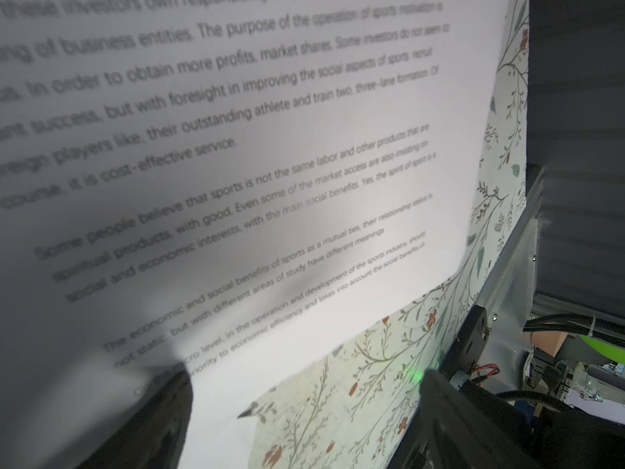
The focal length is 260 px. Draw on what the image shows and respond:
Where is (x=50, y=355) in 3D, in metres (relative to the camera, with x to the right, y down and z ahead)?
(-0.071, 0.030, 0.068)

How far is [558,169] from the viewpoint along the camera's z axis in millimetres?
356

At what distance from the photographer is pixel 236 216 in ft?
0.30

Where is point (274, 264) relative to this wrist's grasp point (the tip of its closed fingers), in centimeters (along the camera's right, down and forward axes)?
(-1.2, -4.0, 1.4)

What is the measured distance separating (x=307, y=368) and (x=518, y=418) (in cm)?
22.1

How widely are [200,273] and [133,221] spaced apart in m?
0.03

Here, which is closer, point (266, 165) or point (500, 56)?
point (266, 165)

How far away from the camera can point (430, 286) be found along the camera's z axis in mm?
211

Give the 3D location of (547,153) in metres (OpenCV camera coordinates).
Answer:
(0.306, -0.099, 0.353)

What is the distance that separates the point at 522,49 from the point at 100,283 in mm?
327

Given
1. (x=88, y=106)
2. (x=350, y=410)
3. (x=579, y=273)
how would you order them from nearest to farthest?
(x=88, y=106), (x=350, y=410), (x=579, y=273)

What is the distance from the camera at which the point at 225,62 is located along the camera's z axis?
0.241 ft

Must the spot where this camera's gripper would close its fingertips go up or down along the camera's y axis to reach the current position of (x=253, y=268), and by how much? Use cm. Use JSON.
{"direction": "up", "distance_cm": 3.8}

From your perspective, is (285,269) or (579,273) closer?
(285,269)

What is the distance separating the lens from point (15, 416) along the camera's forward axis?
0.217 ft

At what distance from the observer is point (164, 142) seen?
7.1cm

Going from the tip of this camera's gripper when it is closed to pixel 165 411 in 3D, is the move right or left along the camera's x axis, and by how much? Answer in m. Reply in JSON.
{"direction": "left", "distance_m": 0.040}

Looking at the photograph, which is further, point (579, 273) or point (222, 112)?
point (579, 273)

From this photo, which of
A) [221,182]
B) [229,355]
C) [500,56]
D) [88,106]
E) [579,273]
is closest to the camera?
[88,106]

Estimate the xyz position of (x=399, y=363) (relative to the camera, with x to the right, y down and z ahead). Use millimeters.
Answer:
(67, 93, 205)

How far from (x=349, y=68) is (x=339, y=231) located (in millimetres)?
61

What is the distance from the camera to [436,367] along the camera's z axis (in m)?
0.26

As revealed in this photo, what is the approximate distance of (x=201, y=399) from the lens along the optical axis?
0.330ft

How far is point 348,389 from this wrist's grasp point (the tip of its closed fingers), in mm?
87

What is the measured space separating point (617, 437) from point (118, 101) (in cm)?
33.2

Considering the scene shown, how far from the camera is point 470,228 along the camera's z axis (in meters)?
0.24

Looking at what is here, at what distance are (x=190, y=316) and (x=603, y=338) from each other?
0.65 meters
